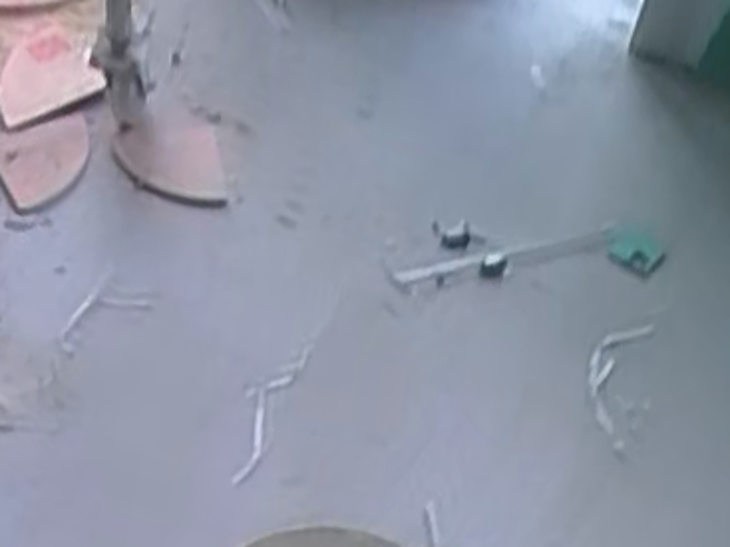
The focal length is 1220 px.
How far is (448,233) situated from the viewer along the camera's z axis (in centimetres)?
207.6

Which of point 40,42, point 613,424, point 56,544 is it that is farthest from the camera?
point 40,42

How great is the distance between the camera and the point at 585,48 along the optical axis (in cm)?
229.5

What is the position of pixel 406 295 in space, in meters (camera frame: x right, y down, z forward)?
(0.067, 0.036, 2.024)

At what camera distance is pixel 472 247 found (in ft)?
6.778

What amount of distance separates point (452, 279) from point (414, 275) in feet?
0.209

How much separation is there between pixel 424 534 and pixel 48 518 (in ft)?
1.724

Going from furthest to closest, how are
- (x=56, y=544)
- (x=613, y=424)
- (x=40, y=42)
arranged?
(x=40, y=42) → (x=613, y=424) → (x=56, y=544)

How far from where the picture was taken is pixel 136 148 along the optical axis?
2137mm

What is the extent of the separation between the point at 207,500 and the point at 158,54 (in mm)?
1047

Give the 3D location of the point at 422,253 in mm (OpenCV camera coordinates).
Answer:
(97, -33, 2103)

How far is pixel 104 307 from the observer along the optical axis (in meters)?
1.925

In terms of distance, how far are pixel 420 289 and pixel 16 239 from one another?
0.682m

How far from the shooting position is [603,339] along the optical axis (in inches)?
76.59

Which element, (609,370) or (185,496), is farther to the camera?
(609,370)

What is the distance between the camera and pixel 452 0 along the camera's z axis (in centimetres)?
221.9

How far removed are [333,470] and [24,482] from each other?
0.443 metres

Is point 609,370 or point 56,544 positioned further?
point 609,370

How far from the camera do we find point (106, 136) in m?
2.184

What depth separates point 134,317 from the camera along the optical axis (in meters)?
1.903

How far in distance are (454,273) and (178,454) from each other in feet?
1.836

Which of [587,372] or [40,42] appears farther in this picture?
[40,42]

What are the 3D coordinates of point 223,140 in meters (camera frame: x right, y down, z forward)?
(-0.264, -0.249, 2.287)
